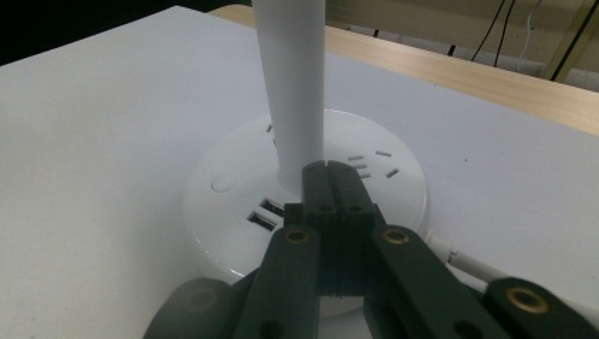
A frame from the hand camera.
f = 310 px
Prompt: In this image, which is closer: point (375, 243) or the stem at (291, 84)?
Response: point (375, 243)

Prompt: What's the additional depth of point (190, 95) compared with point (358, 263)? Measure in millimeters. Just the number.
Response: 184

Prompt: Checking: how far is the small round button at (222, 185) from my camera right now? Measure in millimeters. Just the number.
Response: 146

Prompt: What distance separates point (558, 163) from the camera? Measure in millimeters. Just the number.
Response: 180

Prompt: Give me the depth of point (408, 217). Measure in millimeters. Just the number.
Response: 125

